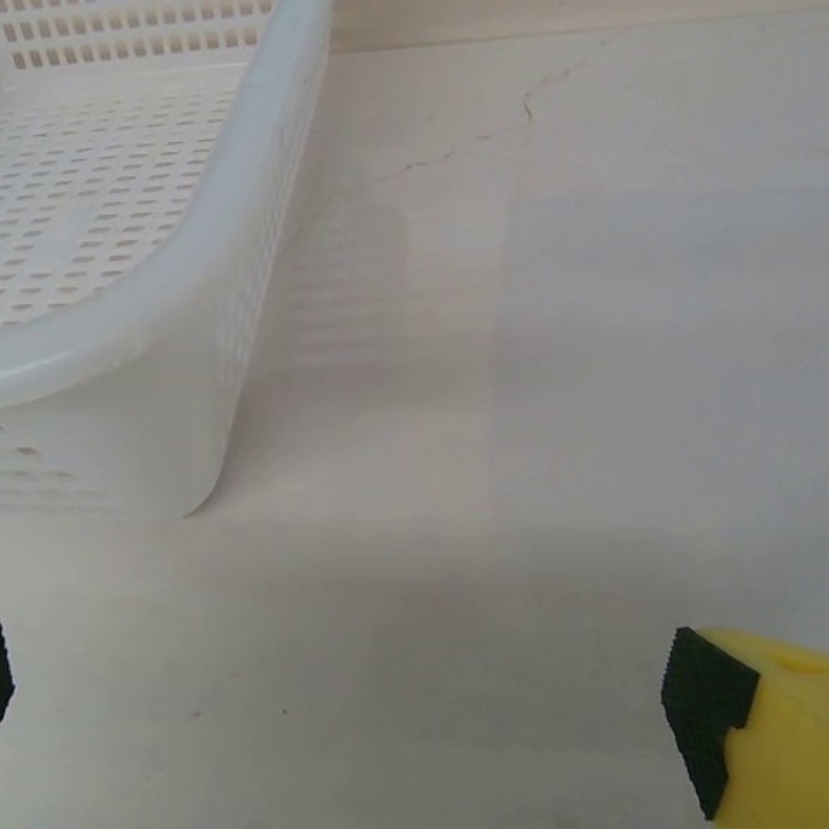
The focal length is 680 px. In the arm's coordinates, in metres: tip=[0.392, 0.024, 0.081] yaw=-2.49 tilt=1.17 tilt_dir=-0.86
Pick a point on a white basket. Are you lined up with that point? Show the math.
White basket: at (31, 190)
Going straight down, the gripper lands at: (375, 775)
Offset right in the image ~ -0.149 m
Offset up in the image ~ 0.243 m
Image right, in the arm's axes = (cos(yaw), sin(yaw)) = (cos(-2.49), sin(-2.49)) = (-0.795, -0.606)
Image up, in the arm's axes = (-sin(yaw), cos(yaw)) = (0.606, -0.795)
Move = offset right * image right + offset up * image up = -0.149 * (-0.795, -0.606) + 0.243 * (0.606, -0.795) = (0.266, -0.103) m
Target = tip + move = (0.392, 0.024) + (0.266, -0.103) = (0.658, -0.079) m
Length of the move = sqrt(0.266**2 + (-0.103)**2) = 0.285 m
Lined up (within 0.02 m)? 0.285 >= 0.02, so no
